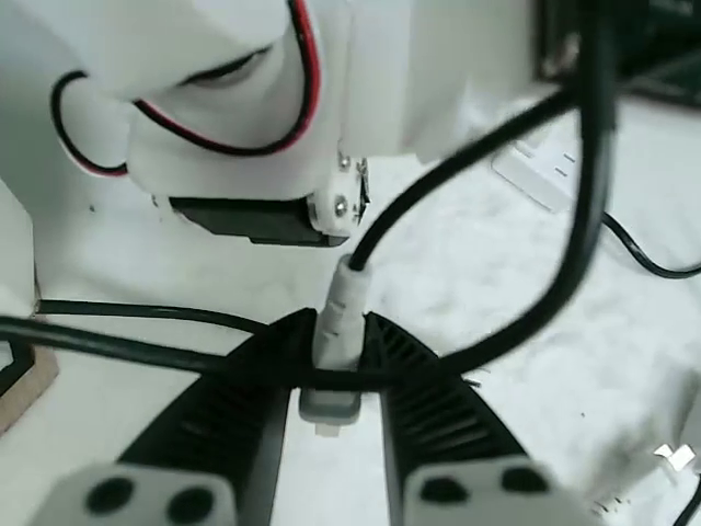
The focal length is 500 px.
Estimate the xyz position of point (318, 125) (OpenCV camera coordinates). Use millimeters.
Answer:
(-5, -23, 88)

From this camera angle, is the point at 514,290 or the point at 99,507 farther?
the point at 514,290

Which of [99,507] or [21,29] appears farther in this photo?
[21,29]

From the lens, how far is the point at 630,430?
0.780 feet

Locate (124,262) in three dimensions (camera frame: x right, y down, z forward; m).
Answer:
(-0.092, 0.003, 0.209)

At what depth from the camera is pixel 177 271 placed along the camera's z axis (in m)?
0.214

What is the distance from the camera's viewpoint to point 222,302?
212mm

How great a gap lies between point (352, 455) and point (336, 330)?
10.4cm

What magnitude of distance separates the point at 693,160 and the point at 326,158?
1.138 feet

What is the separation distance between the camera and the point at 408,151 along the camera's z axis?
0.088m

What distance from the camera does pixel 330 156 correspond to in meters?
0.089

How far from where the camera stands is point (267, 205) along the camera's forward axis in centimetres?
9.7

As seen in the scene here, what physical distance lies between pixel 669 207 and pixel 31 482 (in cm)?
35.7

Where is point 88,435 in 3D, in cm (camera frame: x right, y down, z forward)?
(-9.3, 6.5, 18.1)

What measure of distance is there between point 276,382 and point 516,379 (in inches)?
6.41

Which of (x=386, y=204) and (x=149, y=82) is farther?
(x=386, y=204)

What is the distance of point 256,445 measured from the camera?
3.46 inches

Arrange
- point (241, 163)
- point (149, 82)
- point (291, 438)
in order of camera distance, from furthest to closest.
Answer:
1. point (291, 438)
2. point (241, 163)
3. point (149, 82)

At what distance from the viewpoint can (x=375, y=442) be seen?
0.678 feet

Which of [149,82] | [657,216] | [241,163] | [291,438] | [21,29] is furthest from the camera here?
[657,216]

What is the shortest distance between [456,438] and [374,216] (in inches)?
6.83

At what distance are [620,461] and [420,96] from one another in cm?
22.1

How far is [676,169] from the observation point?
328 millimetres
